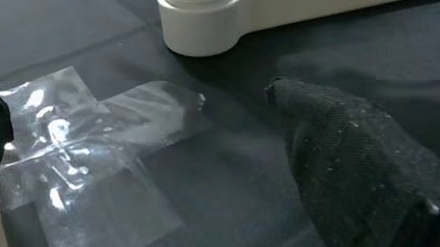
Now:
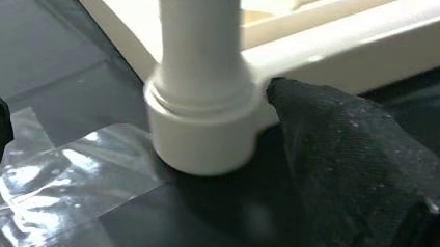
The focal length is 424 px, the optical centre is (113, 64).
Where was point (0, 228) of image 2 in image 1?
[51, 166]
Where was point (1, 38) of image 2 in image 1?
[42, 7]
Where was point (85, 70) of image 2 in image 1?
[123, 35]
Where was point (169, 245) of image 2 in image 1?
[205, 182]
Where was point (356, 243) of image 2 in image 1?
on the gripper
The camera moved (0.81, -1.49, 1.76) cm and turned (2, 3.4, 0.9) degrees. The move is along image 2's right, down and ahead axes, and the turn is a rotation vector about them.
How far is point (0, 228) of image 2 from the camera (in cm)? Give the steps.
Same point in image 1: (51, 166)
Lens distortion: small
Corrected for the turn = (51, 166) rotated by (-2, -3.4, -0.9) degrees = (26, 184)
Disparity in y = 184 − 228 = -44 px
Pixels from centre = 184 − 64 = 120 px
Depth = (focal length × move down − pixels from centre × move ahead) ÷ disparity = (424 × (-1.49) − 120 × 1.76) ÷ (-44) = (-631.76 − 211.2) ÷ (-44) = -842.96 ÷ (-44) = 19.2 cm
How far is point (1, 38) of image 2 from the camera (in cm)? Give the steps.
Same point in image 1: (42, 7)
Lens distortion: small
Corrected for the turn = (42, 7) rotated by (-2, -3.4, -0.9) degrees = (15, 23)
Disparity in y = 23 − 38 = -15 px
Pixels from centre = 23 − 64 = -41 px
Depth = (focal length × move down − pixels from centre × move ahead) ÷ disparity = (424 × (-1.49) − (-41) × 1.76) ÷ (-15) = (-631.76 − (-72.16)) ÷ (-15) = -559.6 ÷ (-15) = 37.3 cm
